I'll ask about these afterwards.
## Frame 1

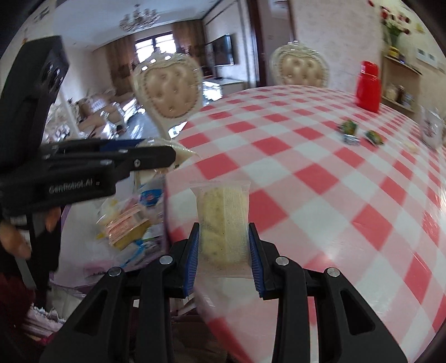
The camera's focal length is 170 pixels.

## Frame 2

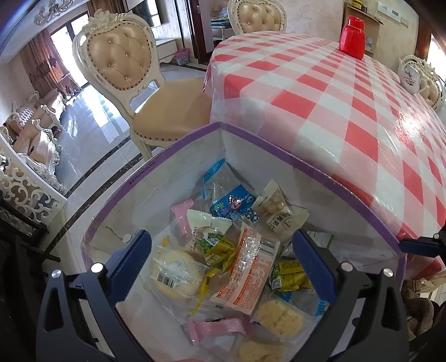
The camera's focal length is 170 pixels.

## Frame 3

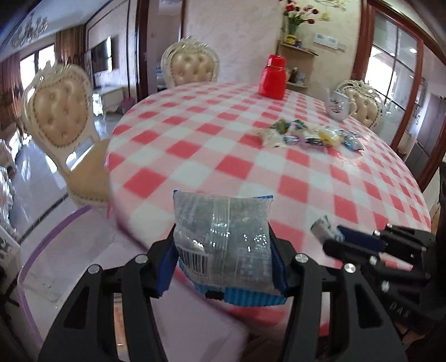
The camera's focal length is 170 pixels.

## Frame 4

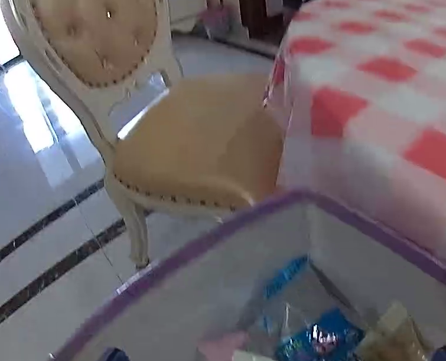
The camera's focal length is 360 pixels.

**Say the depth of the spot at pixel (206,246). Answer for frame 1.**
The z-distance from the camera to the spot at pixel (206,246) is 11.3 cm.

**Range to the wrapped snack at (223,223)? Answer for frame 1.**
The distance from the camera to the wrapped snack at (223,223) is 11.7 cm.

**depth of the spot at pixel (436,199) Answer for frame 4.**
Seen from the camera, the spot at pixel (436,199) lies at a depth of 20.6 cm.

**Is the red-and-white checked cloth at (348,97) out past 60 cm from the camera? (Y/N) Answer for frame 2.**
N.

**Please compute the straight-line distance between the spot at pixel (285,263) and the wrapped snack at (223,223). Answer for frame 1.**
A straight line from the spot at pixel (285,263) to the wrapped snack at (223,223) would be 5.5 cm long.

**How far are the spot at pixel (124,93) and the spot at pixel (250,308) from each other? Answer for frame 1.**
The Euclidean distance from the spot at pixel (124,93) to the spot at pixel (250,308) measures 544.4 cm.

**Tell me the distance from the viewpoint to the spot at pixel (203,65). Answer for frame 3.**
The spot at pixel (203,65) is at a depth of 120.6 cm.

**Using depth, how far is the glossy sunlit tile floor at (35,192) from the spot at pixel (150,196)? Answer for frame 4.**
Going straight from the glossy sunlit tile floor at (35,192) to the spot at pixel (150,196) covers 122.9 cm.

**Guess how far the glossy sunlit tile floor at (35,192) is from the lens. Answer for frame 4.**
The depth of the glossy sunlit tile floor at (35,192) is 173.6 cm.

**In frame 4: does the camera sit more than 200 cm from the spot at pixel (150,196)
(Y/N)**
N.

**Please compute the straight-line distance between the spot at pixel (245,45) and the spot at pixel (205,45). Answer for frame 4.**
Straight-line distance, the spot at pixel (245,45) to the spot at pixel (205,45): 34.1 cm.

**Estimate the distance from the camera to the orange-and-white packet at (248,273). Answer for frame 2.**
The orange-and-white packet at (248,273) is at a depth of 17.4 cm.

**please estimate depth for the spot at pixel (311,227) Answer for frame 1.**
The picture puts the spot at pixel (311,227) at a depth of 17.1 cm.

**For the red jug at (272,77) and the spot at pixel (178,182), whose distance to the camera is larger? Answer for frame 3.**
Measured from the camera, the farther of the red jug at (272,77) and the spot at pixel (178,182) is the red jug at (272,77).

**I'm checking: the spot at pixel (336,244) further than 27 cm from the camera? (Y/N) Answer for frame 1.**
N.

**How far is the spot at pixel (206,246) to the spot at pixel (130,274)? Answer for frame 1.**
The spot at pixel (206,246) and the spot at pixel (130,274) sit about 5.7 cm from each other.

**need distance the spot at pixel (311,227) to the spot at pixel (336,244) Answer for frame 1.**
Taking depth into account, the spot at pixel (311,227) and the spot at pixel (336,244) are 3.7 cm apart.

